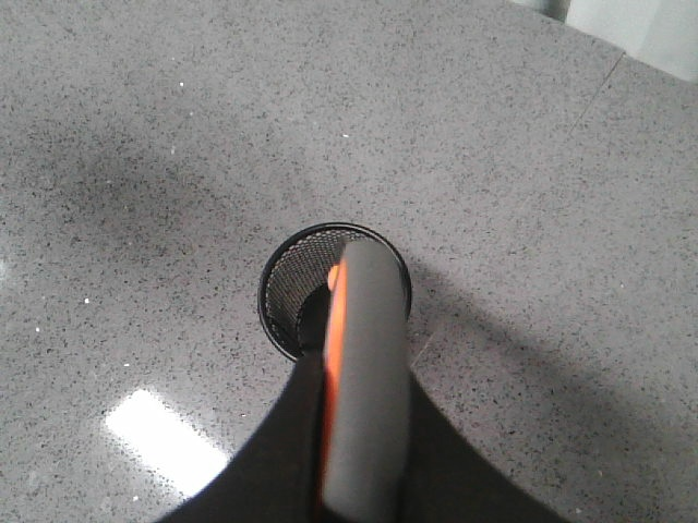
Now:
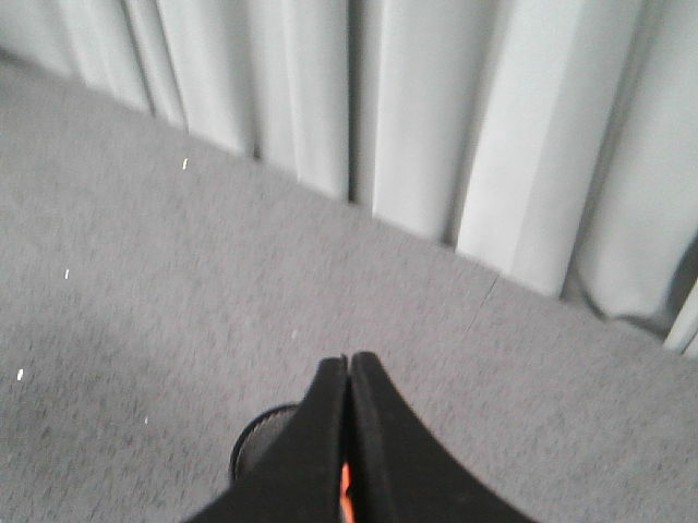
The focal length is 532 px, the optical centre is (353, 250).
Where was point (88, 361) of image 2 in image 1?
[112, 162]
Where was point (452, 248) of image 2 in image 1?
[560, 18]
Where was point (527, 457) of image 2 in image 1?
[634, 286]
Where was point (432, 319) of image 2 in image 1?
[524, 115]
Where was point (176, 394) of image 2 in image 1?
[210, 202]
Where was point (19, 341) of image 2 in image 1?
[36, 139]
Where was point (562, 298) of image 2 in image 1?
out of view
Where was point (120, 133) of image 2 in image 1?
out of view
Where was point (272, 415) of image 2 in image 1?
[310, 230]
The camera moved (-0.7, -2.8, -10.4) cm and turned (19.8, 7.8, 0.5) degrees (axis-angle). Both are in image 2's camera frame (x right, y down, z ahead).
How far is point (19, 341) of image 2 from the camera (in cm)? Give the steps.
Same point in image 1: (36, 139)
Lens distortion: small
With the camera's turn undone = (36, 139) rotated by (-19.8, -7.8, -0.5) degrees = (-67, 327)
Parallax in x = -67 - 19 = -86 px
Pixels from centre = -67 - 353 = -420 px
Depth = (focal length * move right - pixels from centre * move ahead) / parallax = (532 * (-0.7) - (-420) * (-10.4)) / (-86) = (-372.4 - 4368) / (-86) = -4740.4 / (-86) = 55.1 cm
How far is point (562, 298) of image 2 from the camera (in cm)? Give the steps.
Same point in image 1: out of view, so can't triangulate
Estimated depth ~ 60.9 cm
